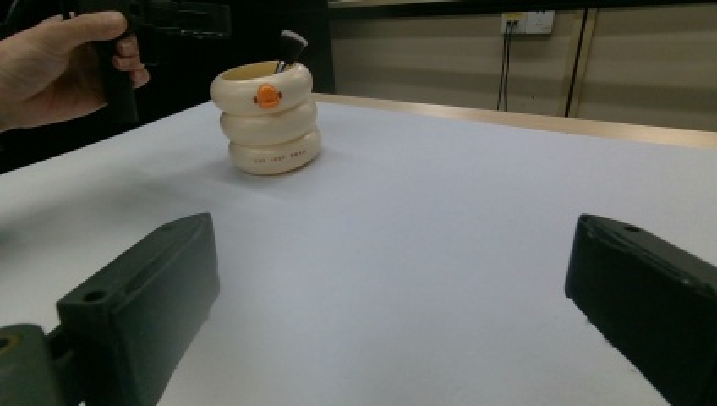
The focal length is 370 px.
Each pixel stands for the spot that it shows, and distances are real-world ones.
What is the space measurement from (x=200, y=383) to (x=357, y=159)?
0.858 feet

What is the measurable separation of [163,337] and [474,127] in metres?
0.420

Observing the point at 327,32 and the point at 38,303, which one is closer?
the point at 38,303

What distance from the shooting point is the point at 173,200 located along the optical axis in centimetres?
36.2

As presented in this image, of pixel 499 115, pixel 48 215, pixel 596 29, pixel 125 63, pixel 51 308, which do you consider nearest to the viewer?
pixel 51 308

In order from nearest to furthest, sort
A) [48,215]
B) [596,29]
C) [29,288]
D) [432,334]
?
[432,334] → [29,288] → [48,215] → [596,29]

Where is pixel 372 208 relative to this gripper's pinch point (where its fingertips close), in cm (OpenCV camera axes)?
(0.4, -0.1, 19.9)

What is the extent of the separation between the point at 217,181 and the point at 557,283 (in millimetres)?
324

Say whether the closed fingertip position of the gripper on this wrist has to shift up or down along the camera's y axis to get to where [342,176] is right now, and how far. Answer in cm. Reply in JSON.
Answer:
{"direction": "up", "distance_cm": 3.2}

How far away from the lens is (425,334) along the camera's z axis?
200mm

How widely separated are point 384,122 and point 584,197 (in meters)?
0.260

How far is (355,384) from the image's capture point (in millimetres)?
179

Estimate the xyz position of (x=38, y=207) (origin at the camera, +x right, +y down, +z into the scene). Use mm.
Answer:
(-338, 5, 385)

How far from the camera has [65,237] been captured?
32.6 centimetres

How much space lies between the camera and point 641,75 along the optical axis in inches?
47.64

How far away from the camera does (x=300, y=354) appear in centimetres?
19.8

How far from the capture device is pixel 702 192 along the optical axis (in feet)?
0.908

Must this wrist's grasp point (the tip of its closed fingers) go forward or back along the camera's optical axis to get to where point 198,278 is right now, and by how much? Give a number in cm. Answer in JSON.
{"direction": "back", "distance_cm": 3.2}

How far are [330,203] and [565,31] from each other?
4.323ft

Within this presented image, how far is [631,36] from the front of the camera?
1174 millimetres

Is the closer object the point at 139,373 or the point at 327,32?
the point at 139,373

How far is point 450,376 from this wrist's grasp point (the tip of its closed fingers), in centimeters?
10.8

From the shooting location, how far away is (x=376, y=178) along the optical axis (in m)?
0.354

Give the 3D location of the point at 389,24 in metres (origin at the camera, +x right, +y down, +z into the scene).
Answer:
(0.136, -0.763, 1.570)

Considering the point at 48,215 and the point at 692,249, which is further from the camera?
the point at 48,215

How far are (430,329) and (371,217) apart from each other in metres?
0.117

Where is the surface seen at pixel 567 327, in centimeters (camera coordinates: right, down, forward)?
(11.0, 6.6, 19.2)
